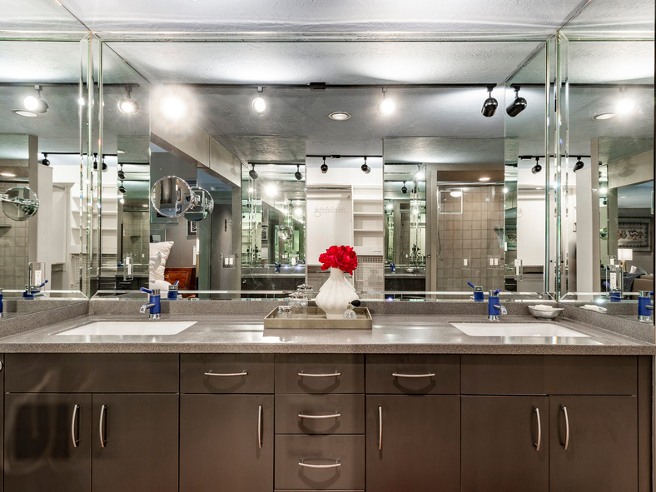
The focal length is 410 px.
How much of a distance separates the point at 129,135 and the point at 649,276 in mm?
2754

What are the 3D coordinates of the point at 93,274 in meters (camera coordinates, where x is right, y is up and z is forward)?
(-1.39, -0.17, 2.39)

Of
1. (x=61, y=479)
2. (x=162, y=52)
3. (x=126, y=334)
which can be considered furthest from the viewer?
(x=162, y=52)

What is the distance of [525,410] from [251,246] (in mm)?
1612

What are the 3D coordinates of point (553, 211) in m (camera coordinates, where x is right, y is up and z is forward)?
(1.30, 0.20, 2.38)

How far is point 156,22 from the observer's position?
2.17 metres

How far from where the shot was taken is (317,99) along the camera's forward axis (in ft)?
8.01

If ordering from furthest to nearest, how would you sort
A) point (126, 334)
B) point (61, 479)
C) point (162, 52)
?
point (162, 52)
point (126, 334)
point (61, 479)

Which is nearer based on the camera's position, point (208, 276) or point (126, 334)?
point (126, 334)

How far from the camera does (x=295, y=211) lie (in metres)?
2.44

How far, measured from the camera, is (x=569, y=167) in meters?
2.30

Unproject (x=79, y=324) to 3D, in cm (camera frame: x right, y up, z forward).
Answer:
(-127, -40, 207)

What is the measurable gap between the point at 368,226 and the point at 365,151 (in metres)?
0.46

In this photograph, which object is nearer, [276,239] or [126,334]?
[126,334]

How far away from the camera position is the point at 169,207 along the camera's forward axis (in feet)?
7.97

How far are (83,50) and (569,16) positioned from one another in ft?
8.65

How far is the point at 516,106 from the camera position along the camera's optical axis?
2.44m

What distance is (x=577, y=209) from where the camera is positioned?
7.42ft

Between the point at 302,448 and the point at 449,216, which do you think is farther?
the point at 449,216

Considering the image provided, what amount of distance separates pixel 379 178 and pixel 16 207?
6.22 feet

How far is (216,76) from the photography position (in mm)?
2424

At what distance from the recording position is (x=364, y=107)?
2.48m

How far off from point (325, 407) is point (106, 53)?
231 cm
